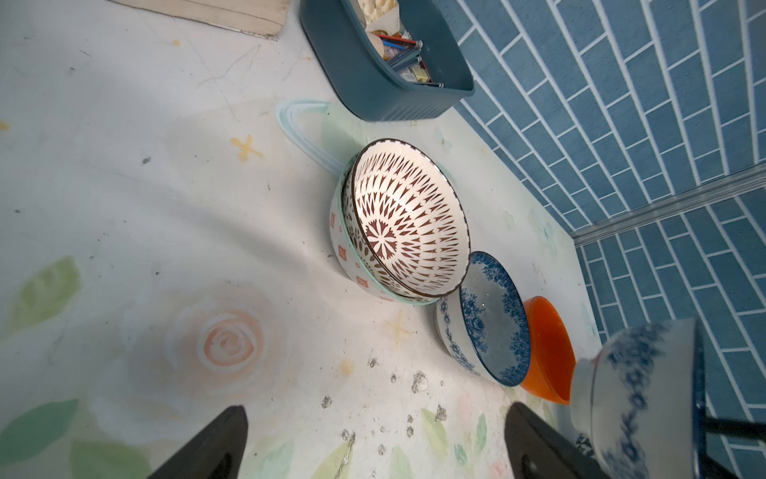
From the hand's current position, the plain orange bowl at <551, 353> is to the right.
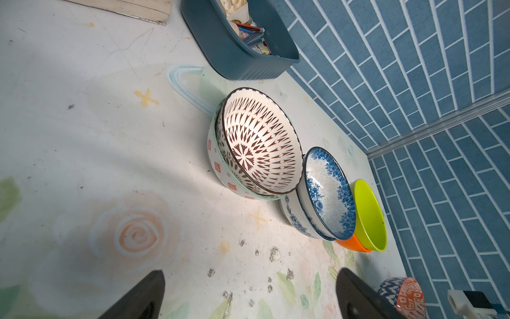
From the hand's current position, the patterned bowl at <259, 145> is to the right.
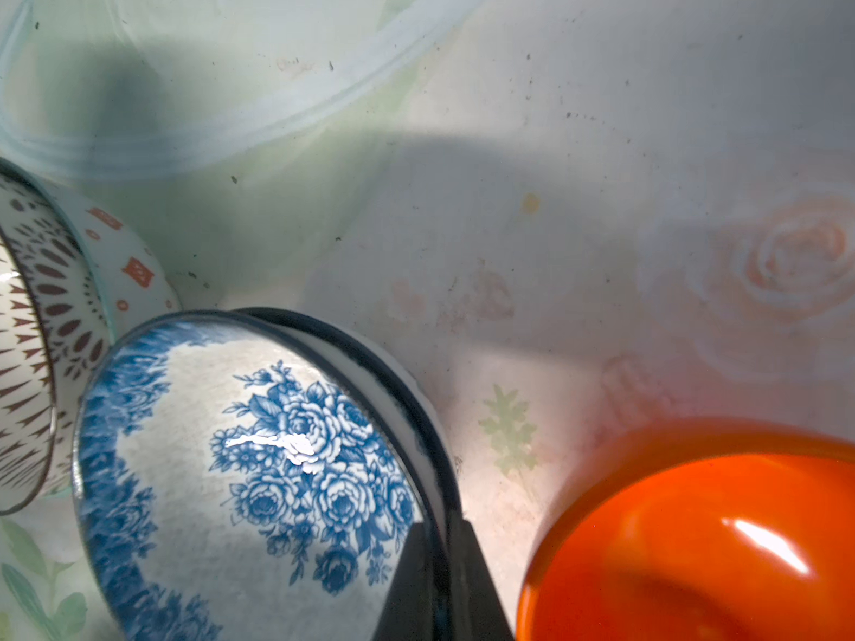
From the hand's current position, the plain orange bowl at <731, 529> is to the right.
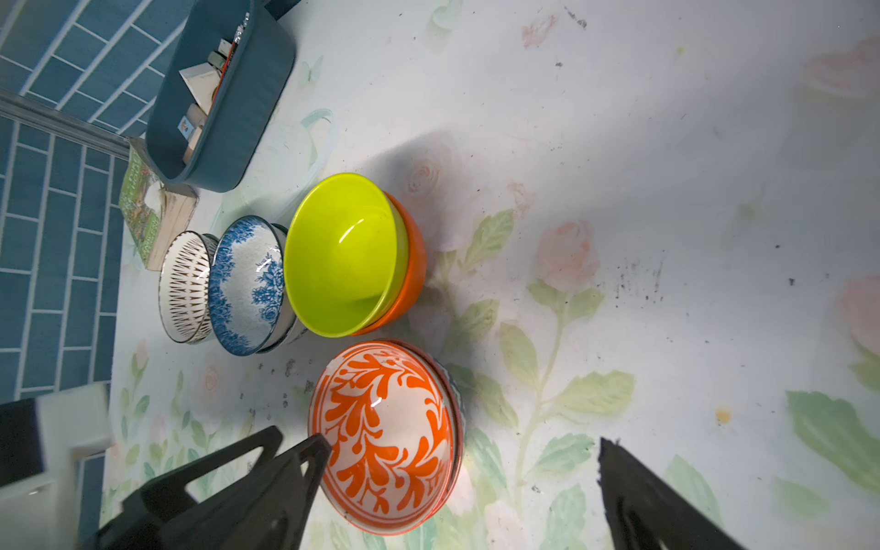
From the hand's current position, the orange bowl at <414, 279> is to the left.
